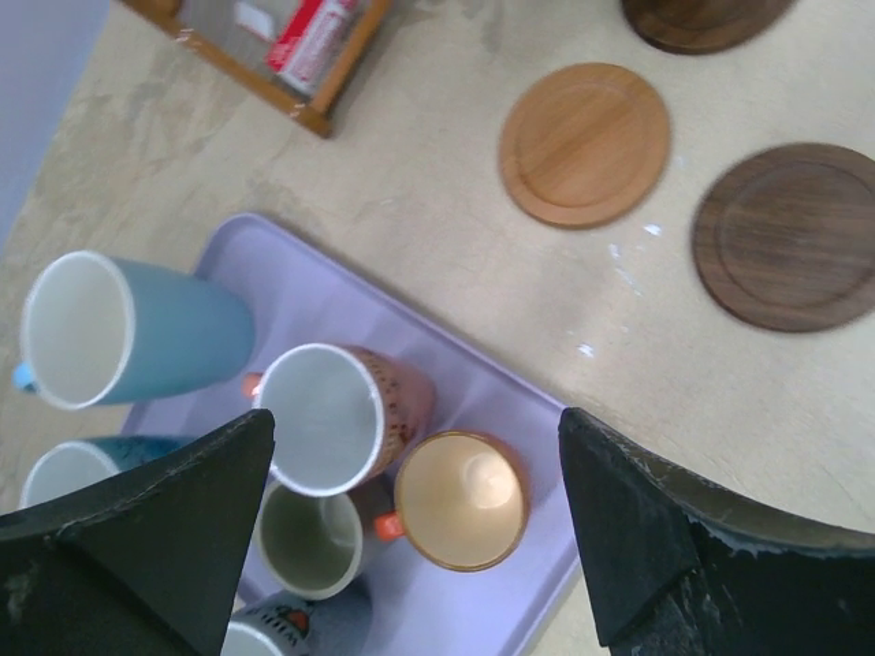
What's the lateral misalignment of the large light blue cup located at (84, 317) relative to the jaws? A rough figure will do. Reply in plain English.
Approximately 0.20 meters left.
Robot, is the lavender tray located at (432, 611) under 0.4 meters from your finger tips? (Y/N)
Y
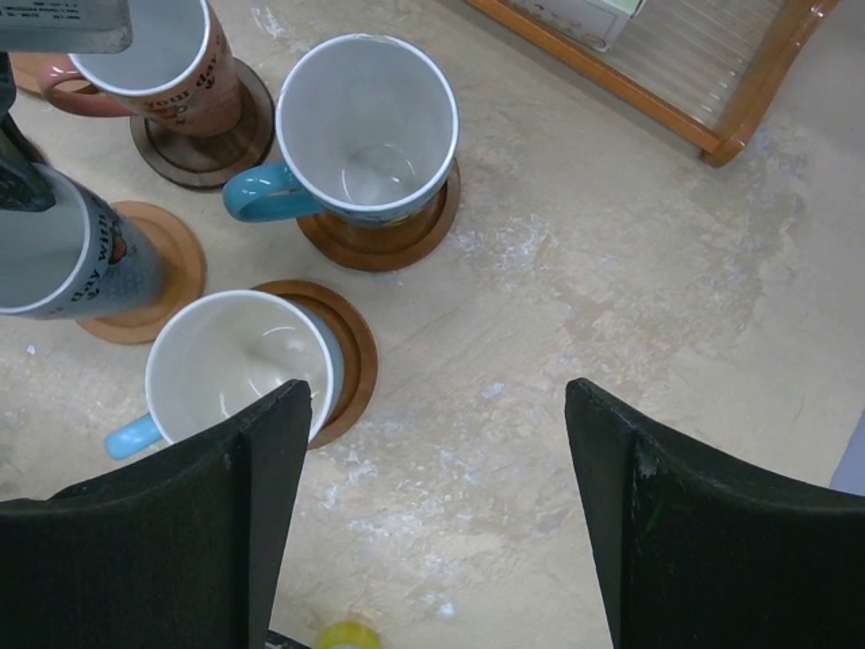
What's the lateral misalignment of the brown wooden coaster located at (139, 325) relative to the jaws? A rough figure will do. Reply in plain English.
Approximately 0.19 meters left.
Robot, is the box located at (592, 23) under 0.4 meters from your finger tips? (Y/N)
Y
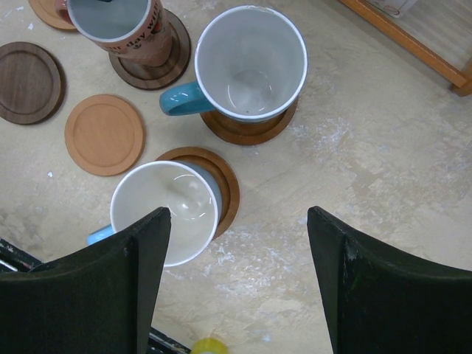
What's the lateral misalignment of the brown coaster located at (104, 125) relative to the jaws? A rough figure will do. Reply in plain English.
Approximately 0.15 meters left.
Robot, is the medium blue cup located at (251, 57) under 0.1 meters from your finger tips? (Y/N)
N
